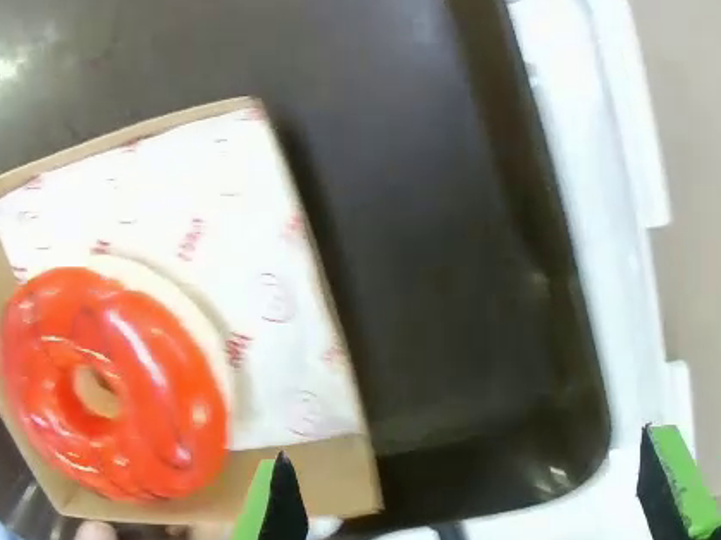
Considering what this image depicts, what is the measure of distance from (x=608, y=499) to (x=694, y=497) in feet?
1.251

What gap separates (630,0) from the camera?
13.11 inches

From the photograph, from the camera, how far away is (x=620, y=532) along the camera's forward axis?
0.439 m

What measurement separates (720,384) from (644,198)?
165 millimetres

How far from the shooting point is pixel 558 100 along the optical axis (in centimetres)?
35.4

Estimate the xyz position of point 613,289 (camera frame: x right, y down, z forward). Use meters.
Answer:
(0.164, 0.013, 0.384)

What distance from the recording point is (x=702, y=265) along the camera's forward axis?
375mm

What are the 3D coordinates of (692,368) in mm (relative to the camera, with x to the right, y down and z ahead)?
(237, 71, 399)

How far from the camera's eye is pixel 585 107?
351 mm

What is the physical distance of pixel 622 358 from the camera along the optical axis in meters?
0.397

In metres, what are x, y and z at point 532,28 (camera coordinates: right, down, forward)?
(0.100, -0.145, 0.342)

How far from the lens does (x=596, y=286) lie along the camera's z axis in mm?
386

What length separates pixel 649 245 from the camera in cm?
37.9

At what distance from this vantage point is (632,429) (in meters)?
0.413
